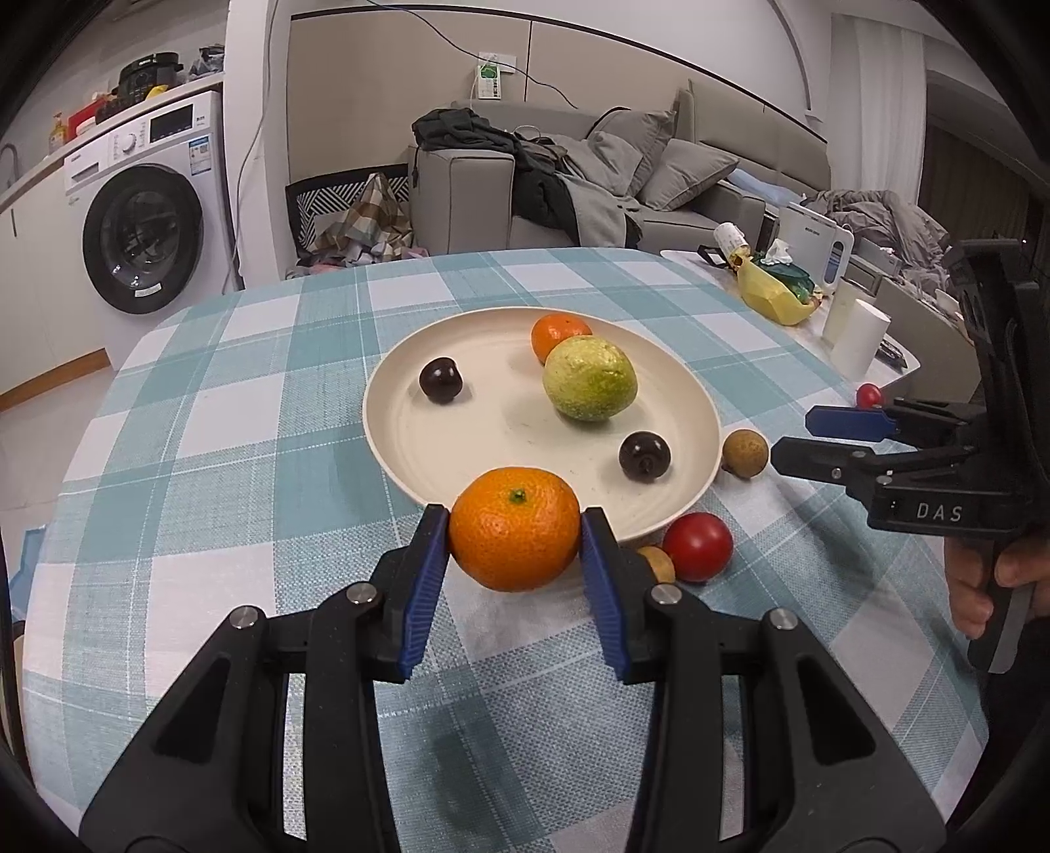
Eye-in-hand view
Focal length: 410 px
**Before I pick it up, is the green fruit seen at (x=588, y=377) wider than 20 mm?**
yes

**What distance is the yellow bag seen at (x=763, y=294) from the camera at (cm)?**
67.2 cm, roughly.

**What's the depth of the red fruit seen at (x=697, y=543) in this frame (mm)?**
165 mm.

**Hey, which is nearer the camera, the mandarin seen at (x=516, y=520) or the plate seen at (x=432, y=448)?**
The mandarin is closer.

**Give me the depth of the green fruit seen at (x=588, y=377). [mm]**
Looks like 227 mm.

